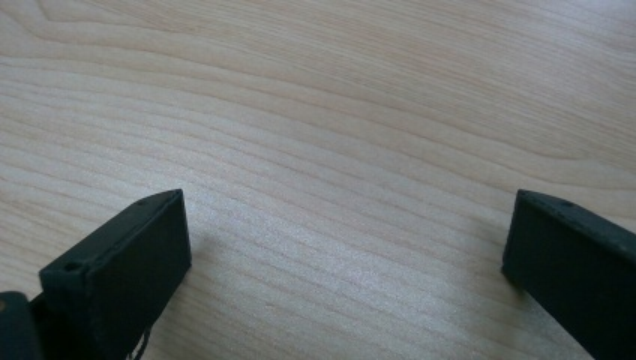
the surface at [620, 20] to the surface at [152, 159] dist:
8.0 inches.
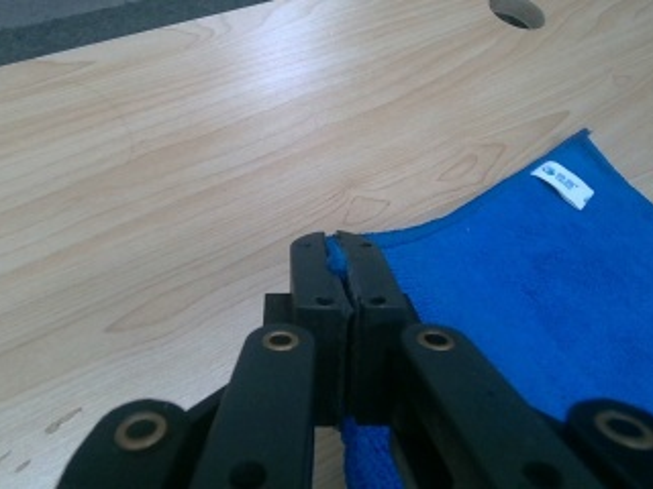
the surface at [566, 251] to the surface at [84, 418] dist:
9.7 inches.
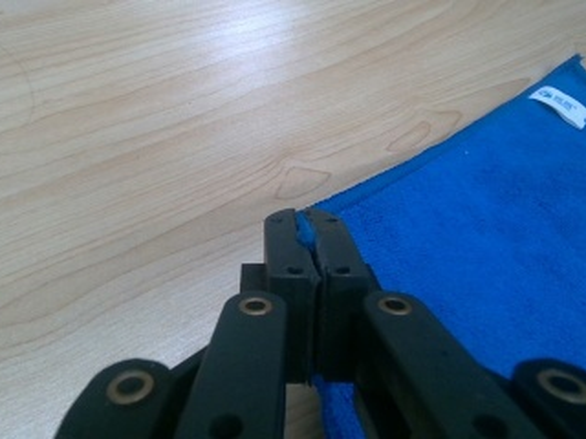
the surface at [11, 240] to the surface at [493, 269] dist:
8.1 inches.
